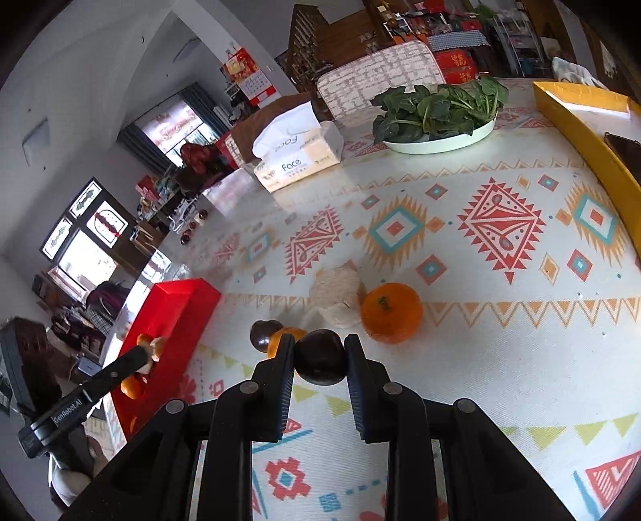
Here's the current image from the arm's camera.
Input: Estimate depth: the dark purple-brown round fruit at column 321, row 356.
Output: Around 108 millimeters
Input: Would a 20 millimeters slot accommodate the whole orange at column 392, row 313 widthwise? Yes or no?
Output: No
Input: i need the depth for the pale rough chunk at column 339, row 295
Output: Around 152 millimeters
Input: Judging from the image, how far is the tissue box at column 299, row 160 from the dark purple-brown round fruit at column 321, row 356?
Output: Around 325 millimeters
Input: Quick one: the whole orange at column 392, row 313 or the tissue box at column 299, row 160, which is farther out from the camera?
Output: The tissue box
